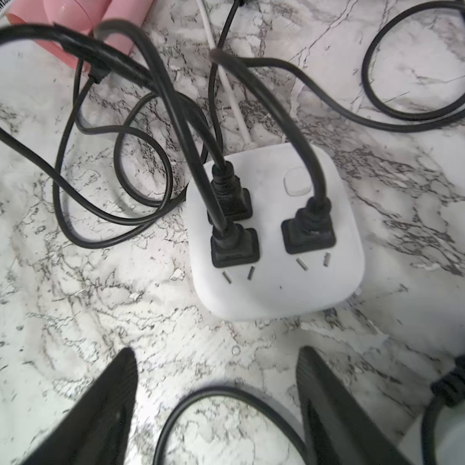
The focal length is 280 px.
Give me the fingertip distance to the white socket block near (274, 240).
roughly 8.1 cm
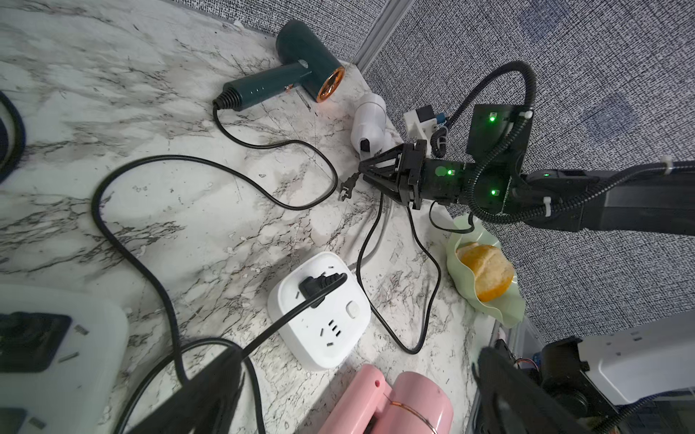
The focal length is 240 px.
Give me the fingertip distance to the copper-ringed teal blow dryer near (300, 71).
roughly 41.9 cm
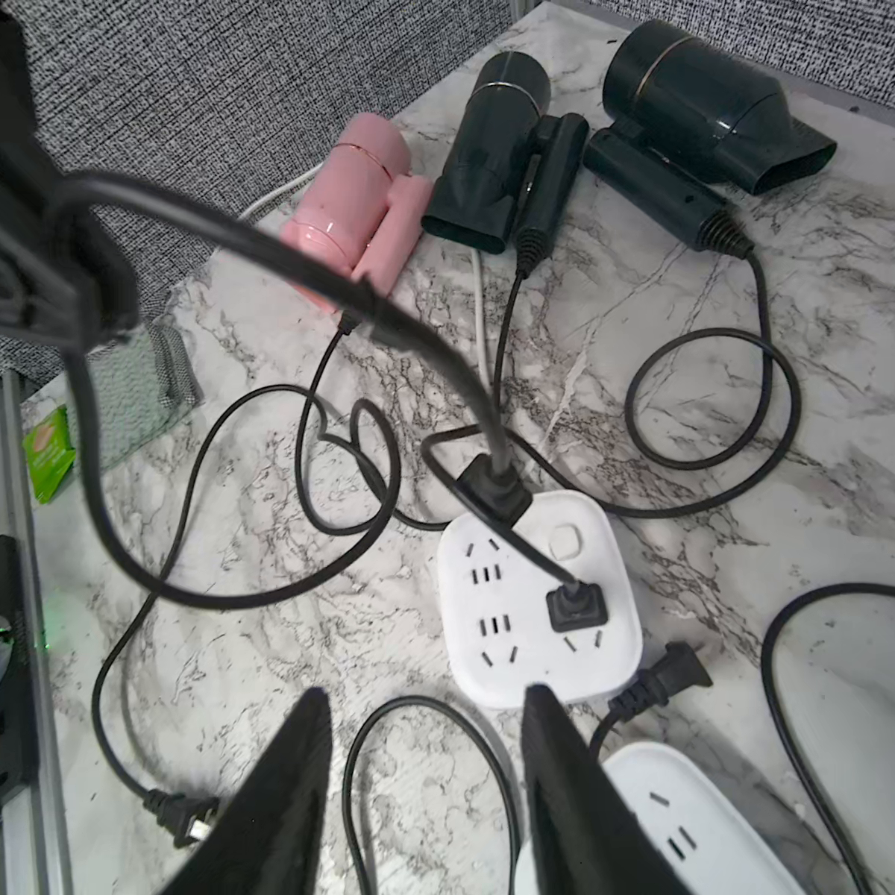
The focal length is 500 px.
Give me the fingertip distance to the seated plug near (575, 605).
roughly 16.7 cm
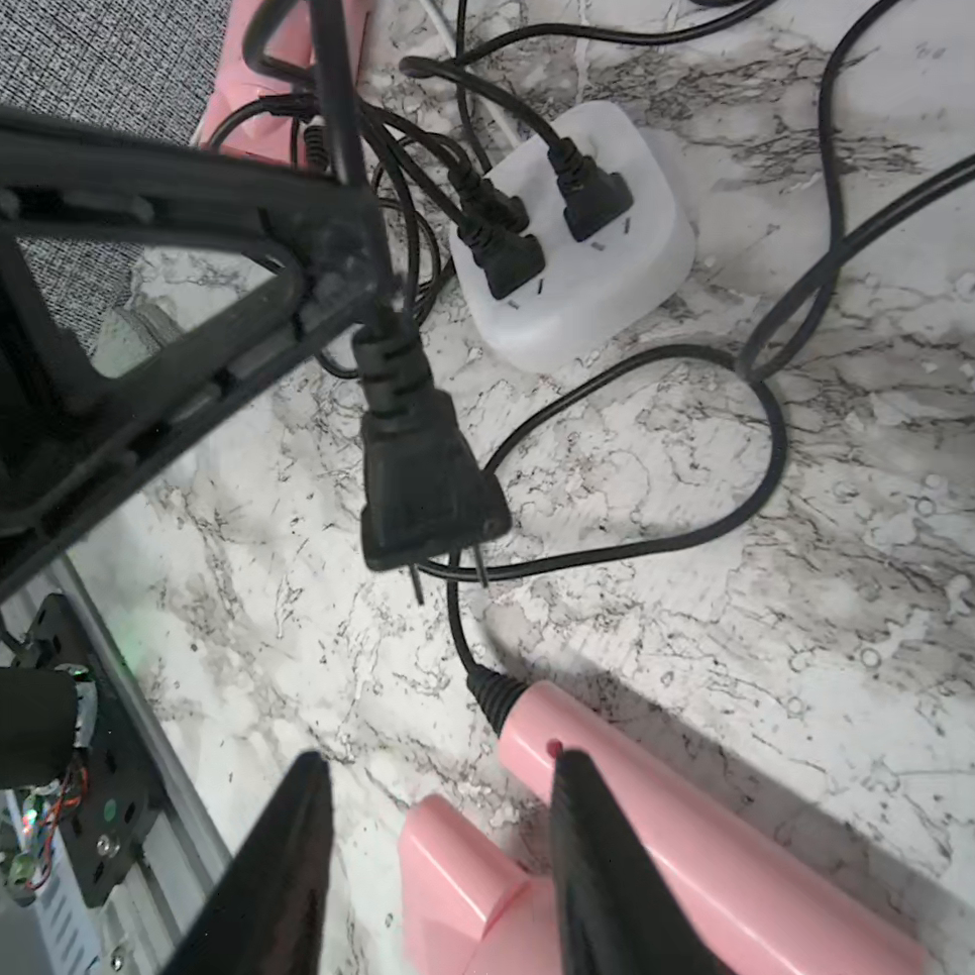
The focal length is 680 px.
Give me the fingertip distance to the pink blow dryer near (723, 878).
roughly 14.0 cm
